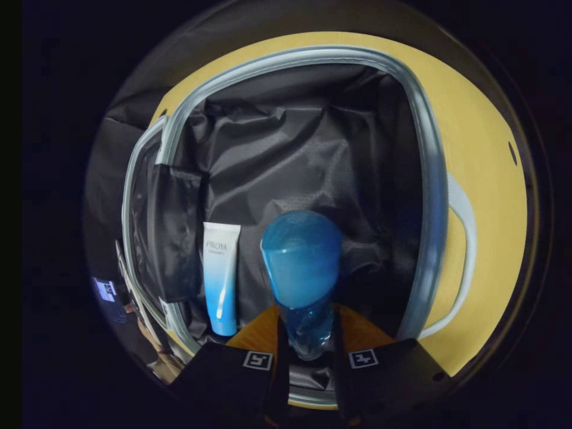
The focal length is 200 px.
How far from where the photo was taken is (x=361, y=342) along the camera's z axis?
0.259ft

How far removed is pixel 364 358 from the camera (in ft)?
0.20

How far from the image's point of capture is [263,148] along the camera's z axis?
0.18 m

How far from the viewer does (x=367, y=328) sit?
0.310ft

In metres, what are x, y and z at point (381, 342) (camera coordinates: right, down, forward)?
(0.051, 0.078, 0.075)

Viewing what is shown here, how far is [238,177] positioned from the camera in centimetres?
18.5

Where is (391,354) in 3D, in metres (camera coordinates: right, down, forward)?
(0.049, 0.074, 0.059)

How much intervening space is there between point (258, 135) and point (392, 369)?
0.731ft

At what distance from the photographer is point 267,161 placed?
177 mm

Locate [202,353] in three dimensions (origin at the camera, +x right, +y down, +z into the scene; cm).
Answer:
(-4.4, 7.6, 6.6)

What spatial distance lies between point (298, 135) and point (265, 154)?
36 mm

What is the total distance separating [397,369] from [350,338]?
0.136ft

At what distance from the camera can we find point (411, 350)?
0.06 metres

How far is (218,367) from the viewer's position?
56mm

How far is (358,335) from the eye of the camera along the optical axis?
8.8 cm

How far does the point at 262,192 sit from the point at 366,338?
0.15 metres
